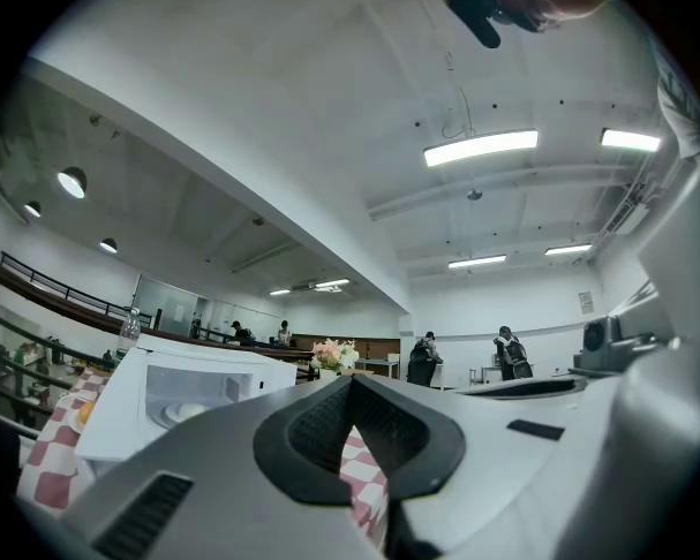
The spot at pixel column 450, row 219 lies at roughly 10 ft from the camera.
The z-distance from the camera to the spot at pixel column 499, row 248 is 11 ft.
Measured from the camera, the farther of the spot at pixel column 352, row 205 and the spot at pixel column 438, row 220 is the spot at pixel column 438, row 220.
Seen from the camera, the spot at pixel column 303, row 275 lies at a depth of 19 ft.
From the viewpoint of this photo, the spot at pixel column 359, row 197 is 9 ft away.
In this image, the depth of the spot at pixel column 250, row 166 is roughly 4 ft.
